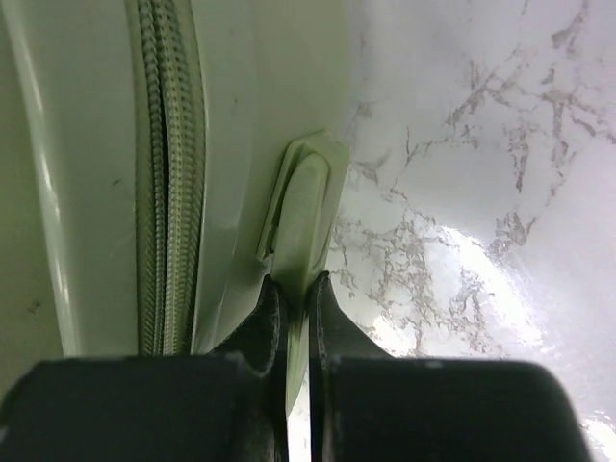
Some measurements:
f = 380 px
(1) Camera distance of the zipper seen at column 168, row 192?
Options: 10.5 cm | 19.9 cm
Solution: 10.5 cm
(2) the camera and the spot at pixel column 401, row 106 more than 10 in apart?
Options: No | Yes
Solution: No
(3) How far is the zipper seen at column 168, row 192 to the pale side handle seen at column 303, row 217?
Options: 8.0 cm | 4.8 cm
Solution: 4.8 cm
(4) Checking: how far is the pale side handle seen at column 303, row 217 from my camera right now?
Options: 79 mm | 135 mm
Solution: 135 mm
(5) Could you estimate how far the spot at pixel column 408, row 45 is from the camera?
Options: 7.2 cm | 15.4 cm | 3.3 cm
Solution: 15.4 cm
